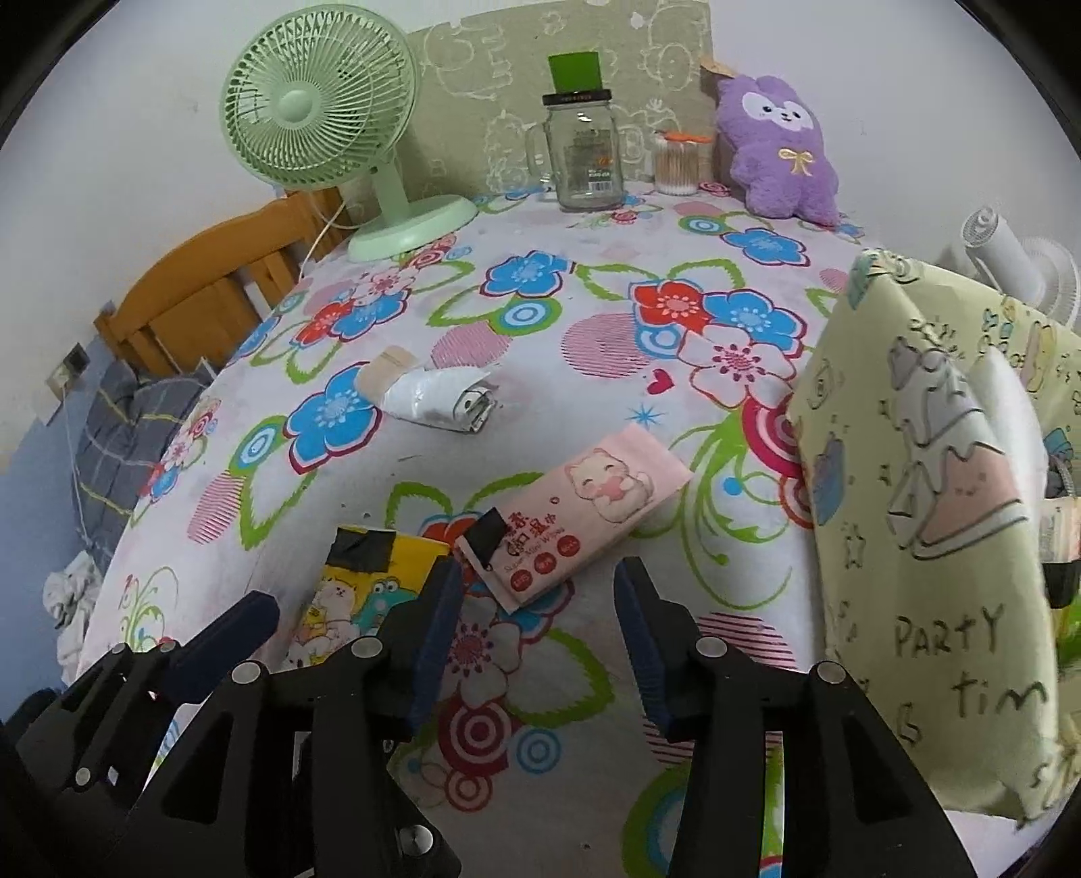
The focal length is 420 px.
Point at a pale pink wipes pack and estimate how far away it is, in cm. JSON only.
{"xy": [588, 504], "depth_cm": 15.8}
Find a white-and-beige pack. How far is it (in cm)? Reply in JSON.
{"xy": [433, 392], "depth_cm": 20.1}
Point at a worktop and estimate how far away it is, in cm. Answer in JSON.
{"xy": [595, 433], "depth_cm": 19.2}
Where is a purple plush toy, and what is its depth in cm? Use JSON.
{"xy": [777, 149], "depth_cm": 29.1}
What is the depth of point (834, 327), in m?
0.113
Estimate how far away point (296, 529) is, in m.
0.187
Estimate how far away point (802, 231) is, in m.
0.316
